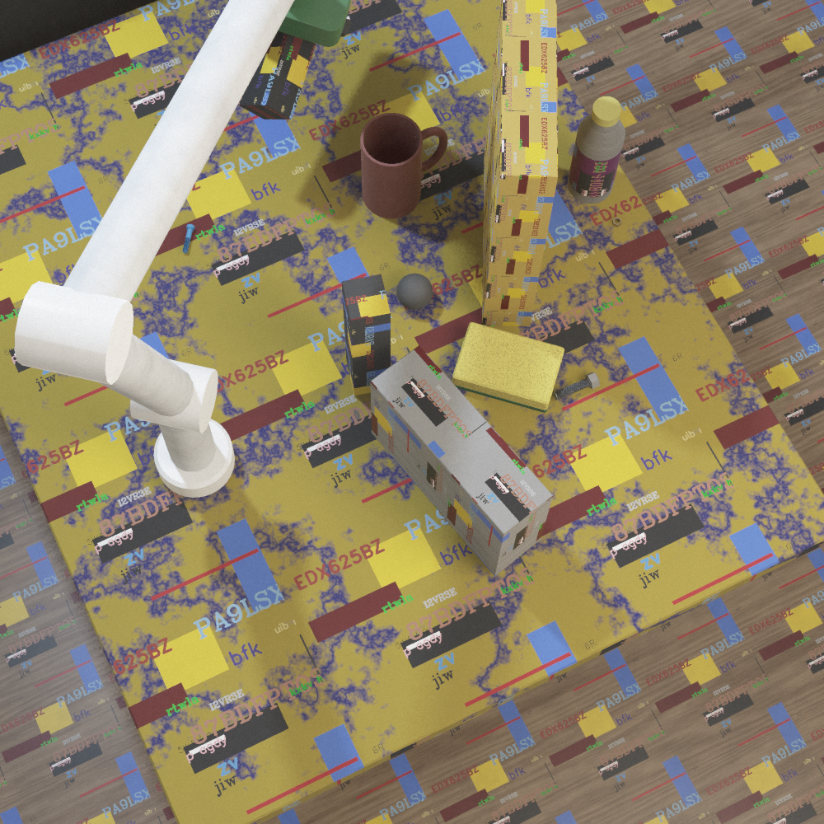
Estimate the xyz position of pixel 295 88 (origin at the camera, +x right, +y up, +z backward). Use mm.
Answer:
(-123, 341, -1709)

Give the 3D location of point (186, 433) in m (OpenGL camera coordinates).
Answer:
(-0.220, -0.020, -1.578)

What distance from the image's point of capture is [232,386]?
1753 millimetres

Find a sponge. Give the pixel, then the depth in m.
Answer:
(507,367), 1.736 m

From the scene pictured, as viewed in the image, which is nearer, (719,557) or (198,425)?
(198,425)

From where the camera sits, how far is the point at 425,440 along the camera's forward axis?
62.15 inches

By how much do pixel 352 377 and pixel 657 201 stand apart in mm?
1077

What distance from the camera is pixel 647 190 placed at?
265.1 centimetres

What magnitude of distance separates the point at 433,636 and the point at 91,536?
1.221ft

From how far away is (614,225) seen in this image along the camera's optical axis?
1830 mm

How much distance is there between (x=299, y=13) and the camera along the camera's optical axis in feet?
5.282

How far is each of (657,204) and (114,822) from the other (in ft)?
4.204

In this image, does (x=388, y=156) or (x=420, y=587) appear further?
(x=388, y=156)

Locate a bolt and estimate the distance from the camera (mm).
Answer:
(188, 237), 1812 mm

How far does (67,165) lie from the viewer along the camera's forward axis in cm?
185.3

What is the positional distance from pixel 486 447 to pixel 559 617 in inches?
8.30

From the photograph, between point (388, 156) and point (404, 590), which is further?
point (388, 156)

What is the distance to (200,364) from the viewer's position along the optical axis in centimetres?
176.2

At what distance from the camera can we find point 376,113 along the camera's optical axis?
1884 millimetres
